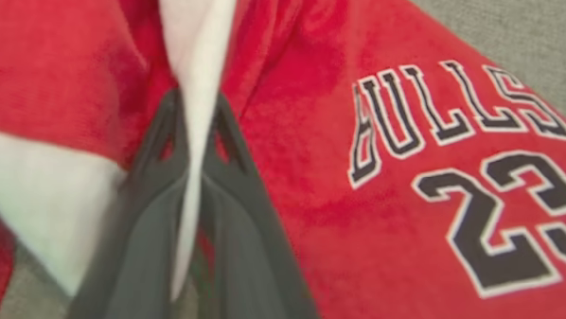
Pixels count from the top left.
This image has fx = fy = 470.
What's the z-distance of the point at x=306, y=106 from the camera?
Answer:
approx. 12.2 cm
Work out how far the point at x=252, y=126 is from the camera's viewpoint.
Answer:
approx. 11.8 cm
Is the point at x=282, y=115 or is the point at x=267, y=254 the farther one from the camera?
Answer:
the point at x=282, y=115
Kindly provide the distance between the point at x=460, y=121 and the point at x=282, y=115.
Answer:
approx. 4.6 cm
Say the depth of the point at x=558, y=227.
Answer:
approx. 11.2 cm
